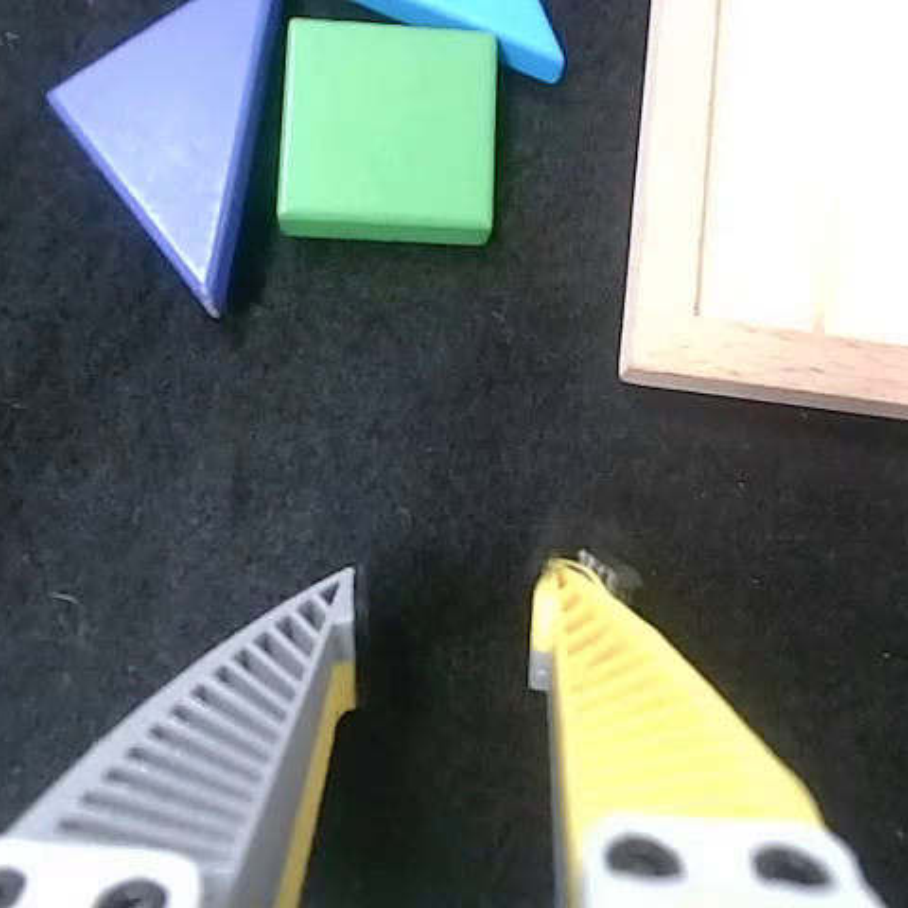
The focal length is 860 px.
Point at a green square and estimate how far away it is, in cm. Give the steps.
Position in the image: (388, 129)
Endpoints: (280, 126), (495, 139)
Apparent span = √((495 - 280)² + (139 - 126)²) = 215 px
Real span ≈ 3.5 cm
Depth = focal length · real span / apparent span = 860 · 3.5 / 215 = 14.0 cm
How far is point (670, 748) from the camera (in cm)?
9.0
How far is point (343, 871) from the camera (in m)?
0.132
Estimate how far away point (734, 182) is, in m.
0.147
